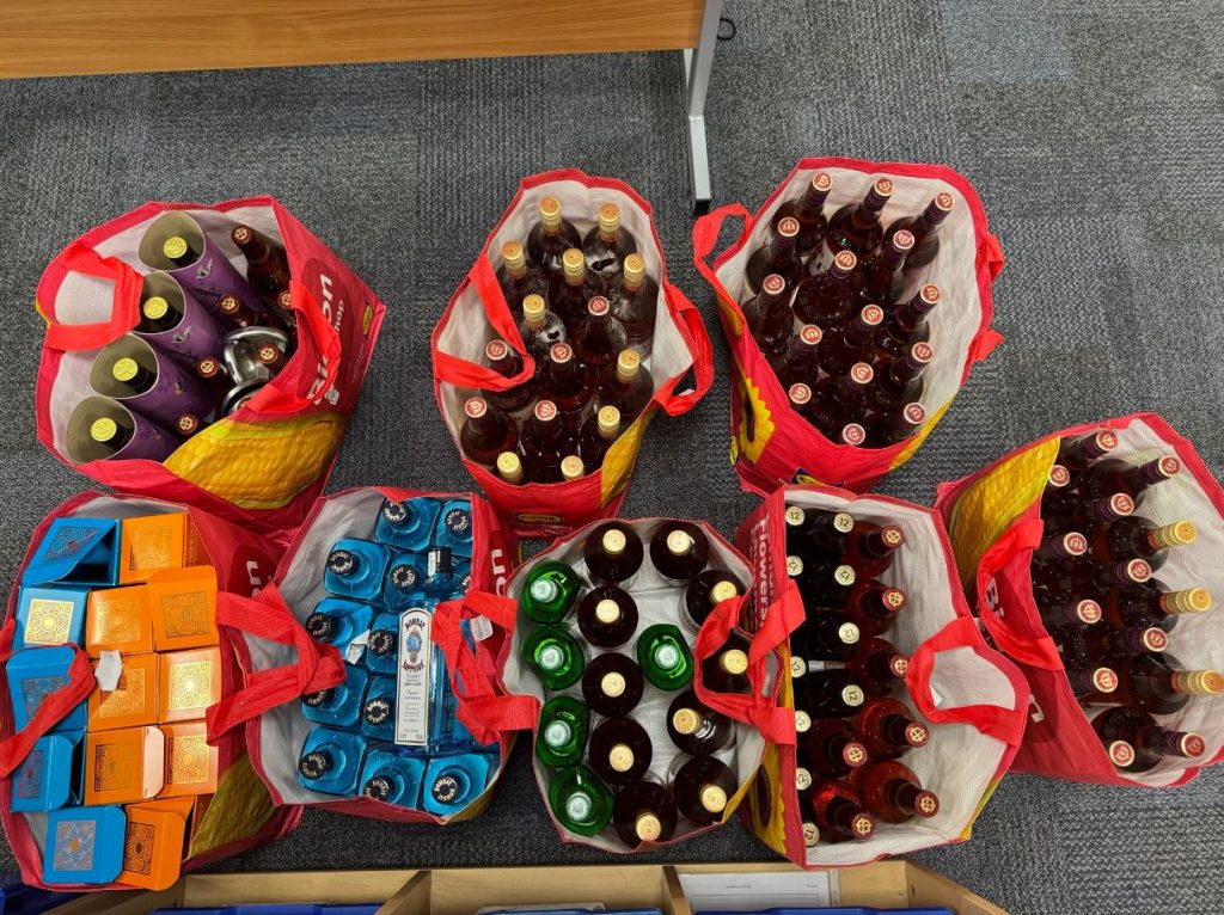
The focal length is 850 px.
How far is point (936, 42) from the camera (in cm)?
149.8
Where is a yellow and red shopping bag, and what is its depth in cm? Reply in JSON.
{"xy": [934, 683], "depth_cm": 100.9}
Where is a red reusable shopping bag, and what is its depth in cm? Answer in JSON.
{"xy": [499, 319], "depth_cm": 98.4}
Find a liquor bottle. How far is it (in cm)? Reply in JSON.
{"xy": [1142, 740], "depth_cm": 94.3}
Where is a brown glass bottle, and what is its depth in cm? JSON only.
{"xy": [551, 238], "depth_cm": 107.5}
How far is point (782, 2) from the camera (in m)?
1.507
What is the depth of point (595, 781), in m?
0.961
